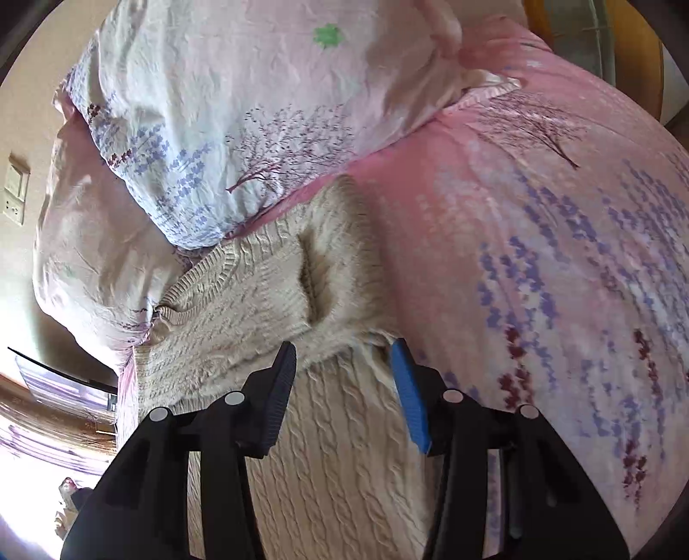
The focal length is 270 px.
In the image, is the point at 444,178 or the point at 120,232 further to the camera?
the point at 120,232

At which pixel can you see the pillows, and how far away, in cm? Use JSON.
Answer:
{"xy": [215, 129], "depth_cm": 19.3}

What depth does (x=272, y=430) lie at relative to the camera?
0.073 m

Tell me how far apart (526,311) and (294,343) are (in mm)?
158

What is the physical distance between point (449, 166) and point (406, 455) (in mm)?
214

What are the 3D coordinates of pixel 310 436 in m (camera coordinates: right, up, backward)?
(-0.024, -0.110, -0.163)

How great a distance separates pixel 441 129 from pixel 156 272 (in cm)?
41.4

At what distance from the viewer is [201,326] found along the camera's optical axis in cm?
27.0

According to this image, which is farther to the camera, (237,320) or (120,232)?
(120,232)

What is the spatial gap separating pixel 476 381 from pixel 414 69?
0.838ft

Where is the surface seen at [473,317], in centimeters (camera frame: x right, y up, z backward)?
(7.8, -2.2, -14.5)

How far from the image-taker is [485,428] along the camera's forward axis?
0.192ft

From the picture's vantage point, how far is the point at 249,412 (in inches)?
2.85

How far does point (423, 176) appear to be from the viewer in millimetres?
206

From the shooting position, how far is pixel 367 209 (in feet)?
0.738

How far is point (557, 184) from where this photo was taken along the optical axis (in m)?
0.137

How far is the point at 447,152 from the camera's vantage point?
0.201 meters

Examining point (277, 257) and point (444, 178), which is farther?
point (277, 257)
